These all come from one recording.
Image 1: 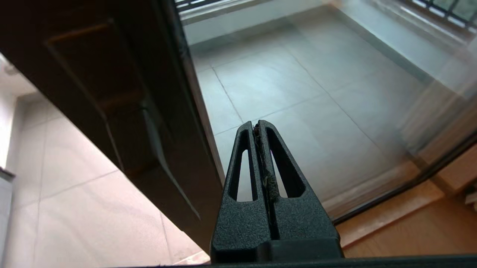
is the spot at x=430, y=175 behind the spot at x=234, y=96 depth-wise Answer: no
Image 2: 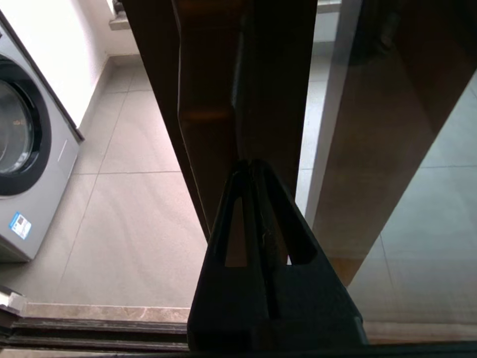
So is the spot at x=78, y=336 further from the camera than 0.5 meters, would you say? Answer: yes
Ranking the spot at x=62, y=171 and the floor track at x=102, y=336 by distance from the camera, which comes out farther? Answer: spot at x=62, y=171
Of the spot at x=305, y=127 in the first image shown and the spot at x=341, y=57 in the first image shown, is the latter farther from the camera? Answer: yes
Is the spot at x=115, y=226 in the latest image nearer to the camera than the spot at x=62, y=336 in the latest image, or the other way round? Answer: spot at x=62, y=336 in the latest image
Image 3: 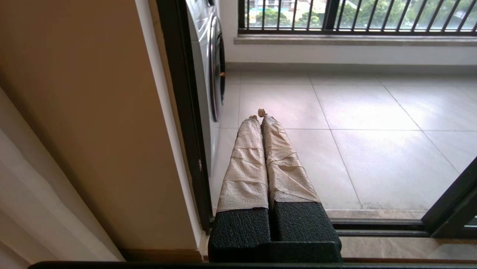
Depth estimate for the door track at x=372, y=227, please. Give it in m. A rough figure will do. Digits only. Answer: 1.0
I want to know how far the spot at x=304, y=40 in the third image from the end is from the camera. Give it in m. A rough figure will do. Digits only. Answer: 1.8
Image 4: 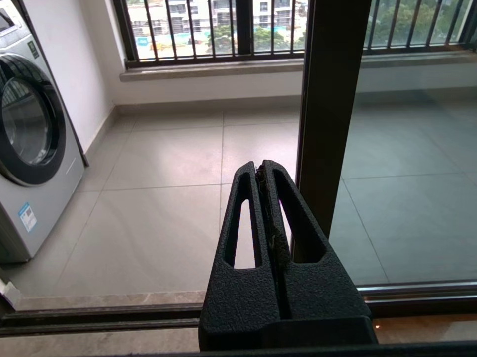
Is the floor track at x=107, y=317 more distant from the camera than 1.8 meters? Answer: no
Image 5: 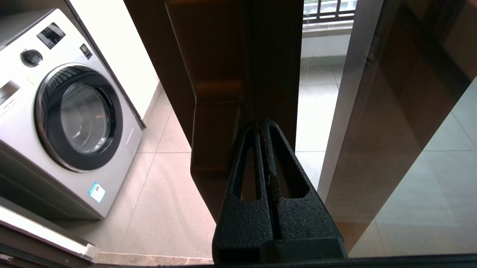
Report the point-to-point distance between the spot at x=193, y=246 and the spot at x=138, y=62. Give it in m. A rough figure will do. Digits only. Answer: 1.2
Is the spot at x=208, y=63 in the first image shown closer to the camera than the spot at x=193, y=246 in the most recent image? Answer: no
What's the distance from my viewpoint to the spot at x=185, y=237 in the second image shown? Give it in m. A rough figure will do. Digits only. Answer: 1.2
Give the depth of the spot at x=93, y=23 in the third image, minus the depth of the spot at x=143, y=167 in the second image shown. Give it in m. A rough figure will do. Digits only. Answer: -1.1
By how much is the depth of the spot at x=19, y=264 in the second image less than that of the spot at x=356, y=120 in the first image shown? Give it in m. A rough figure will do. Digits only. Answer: 0.2
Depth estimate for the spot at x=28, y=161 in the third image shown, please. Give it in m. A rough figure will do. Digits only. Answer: 0.4
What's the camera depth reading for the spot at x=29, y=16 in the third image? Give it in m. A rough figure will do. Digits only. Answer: 0.4
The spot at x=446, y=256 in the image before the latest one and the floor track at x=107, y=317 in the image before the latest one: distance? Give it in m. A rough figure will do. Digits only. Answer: 1.1
